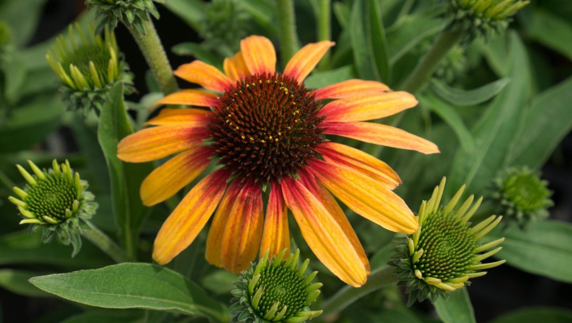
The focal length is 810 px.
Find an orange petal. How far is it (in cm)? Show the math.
Location: (380, 136)
Opposite edges: (322, 124), (437, 149)
Size in the image = √((437 − 322)² + (149 − 124)²) = 118 px
Actual size ≈ 3.0 cm
Distance from the camera = focal length × actual size ÷ size in the image = 810 × 3.0 ÷ 118 = 20.6 cm
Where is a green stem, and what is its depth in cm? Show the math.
Location: (155, 55)
Opposite edges: (142, 20), (172, 92)
Size in the image = √((172 − 142)² + (92 − 20)²) = 78 px
Actual size ≈ 2.1 cm
Distance from the camera = focal length × actual size ÷ size in the image = 810 × 2.1 ÷ 78 = 21.8 cm
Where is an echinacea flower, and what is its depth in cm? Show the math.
Location: (273, 159)
Opposite edges: (117, 150), (437, 150)
Size in the image = 437 − 117 = 320 px
Actual size ≈ 8.3 cm
Distance from the camera = focal length × actual size ÷ size in the image = 810 × 8.3 ÷ 320 = 21.0 cm
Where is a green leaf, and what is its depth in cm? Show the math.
Location: (133, 289)
Opposite edges: (29, 279), (225, 307)
Size in the image = √((225 − 29)² + (307 − 279)²) = 198 px
Actual size ≈ 4.9 cm
Distance from the camera = focal length × actual size ÷ size in the image = 810 × 4.9 ÷ 198 = 20.0 cm
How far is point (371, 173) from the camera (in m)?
0.204
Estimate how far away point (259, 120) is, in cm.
21.0
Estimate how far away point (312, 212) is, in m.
0.199
